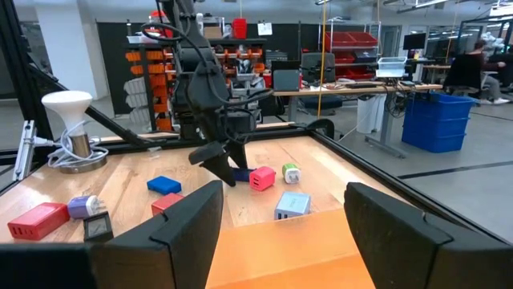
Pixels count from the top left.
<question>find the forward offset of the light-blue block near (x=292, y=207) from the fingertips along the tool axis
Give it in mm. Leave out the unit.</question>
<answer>233</answer>
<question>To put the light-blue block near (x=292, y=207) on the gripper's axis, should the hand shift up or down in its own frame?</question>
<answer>down</answer>
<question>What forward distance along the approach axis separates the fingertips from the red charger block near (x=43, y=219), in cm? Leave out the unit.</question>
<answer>21.3</answer>
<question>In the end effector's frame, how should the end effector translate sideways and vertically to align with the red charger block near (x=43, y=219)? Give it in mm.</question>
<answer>left 321, then down 173</answer>
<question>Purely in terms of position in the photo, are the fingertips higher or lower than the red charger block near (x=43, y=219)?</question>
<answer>higher</answer>
